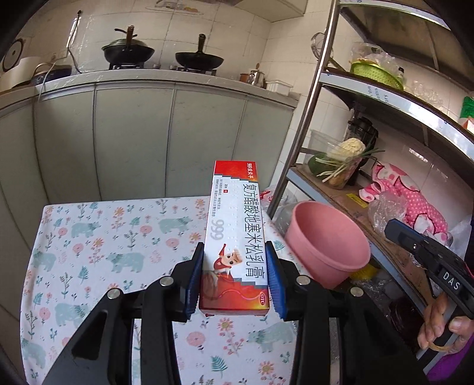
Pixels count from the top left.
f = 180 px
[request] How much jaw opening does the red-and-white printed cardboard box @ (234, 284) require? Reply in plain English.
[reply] The physical width of the red-and-white printed cardboard box @ (234, 284) comes out to 3.9 cm.
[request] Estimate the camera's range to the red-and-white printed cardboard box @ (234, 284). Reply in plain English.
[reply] The z-distance from the camera to the red-and-white printed cardboard box @ (234, 284) is 9.9 cm.
